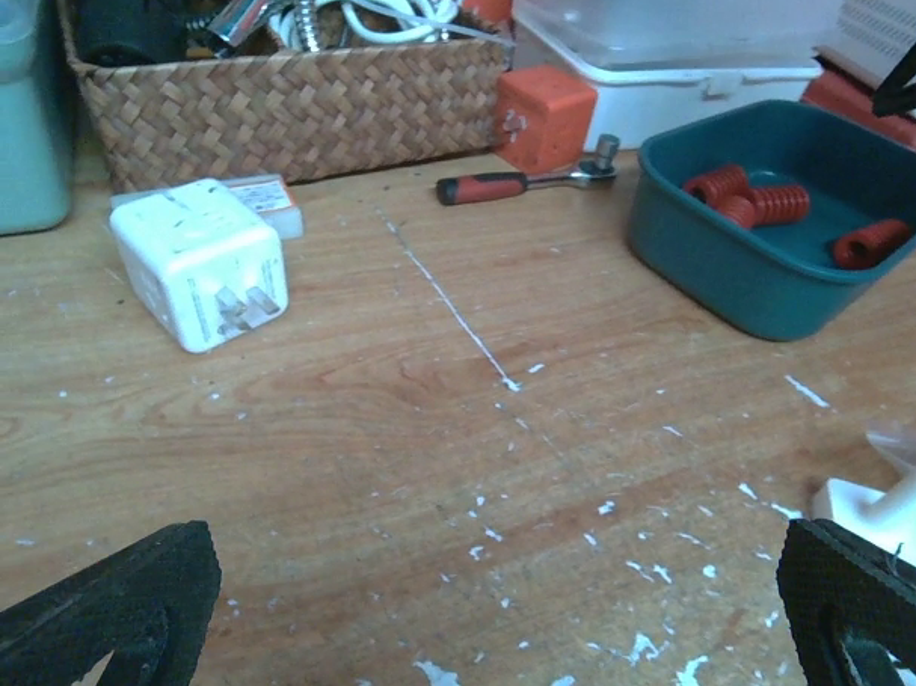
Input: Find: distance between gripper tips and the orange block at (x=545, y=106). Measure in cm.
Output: 38.4 centimetres
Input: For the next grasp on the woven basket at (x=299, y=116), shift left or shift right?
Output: left
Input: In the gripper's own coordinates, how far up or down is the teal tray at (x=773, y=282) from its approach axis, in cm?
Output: 3.8 centimetres down
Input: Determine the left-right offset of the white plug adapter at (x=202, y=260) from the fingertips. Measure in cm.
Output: 13.0 centimetres left
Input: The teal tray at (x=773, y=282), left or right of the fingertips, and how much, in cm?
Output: 15.2 centimetres right
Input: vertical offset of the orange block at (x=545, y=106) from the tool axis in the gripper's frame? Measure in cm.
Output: 4.4 centimetres up
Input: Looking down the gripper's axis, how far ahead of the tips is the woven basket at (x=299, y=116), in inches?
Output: 12.3 inches
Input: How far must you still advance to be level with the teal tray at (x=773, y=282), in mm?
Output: 238 millimetres
